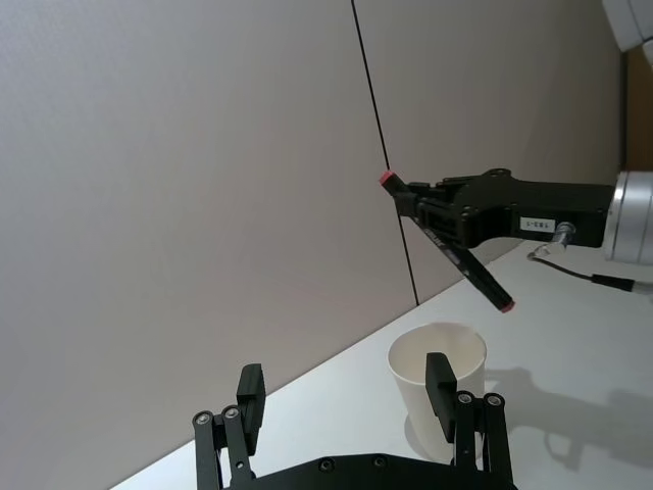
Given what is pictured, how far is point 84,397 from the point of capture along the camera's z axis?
432 mm

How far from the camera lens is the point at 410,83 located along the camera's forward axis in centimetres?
56.1

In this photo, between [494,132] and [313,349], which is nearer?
[313,349]

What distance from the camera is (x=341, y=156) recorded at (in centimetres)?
53.8

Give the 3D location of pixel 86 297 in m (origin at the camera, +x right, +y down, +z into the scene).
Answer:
(-0.252, 0.061, 0.416)

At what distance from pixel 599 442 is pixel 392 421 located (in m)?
0.197

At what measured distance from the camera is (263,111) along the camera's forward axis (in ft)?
1.558

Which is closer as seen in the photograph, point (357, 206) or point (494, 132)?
point (357, 206)

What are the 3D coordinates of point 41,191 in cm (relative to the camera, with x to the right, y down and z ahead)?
(-27.4, -4.6, 38.0)

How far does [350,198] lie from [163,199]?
0.242 meters

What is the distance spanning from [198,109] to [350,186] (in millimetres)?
219

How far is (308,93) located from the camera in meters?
0.497

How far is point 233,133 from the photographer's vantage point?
1.515ft

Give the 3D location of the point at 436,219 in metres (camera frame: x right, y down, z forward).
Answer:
(0.079, -0.014, 0.293)

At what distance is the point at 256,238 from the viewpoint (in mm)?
500

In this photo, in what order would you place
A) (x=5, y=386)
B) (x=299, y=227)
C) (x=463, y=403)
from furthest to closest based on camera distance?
(x=299, y=227), (x=5, y=386), (x=463, y=403)

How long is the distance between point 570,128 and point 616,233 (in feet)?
1.946

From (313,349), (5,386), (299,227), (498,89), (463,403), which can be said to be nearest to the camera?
(463,403)

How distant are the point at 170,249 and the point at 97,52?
0.682 ft

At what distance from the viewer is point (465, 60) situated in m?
0.590

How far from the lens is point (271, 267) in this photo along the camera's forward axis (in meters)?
0.519

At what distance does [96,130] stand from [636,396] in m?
0.598

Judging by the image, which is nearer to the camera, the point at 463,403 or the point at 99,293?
the point at 463,403
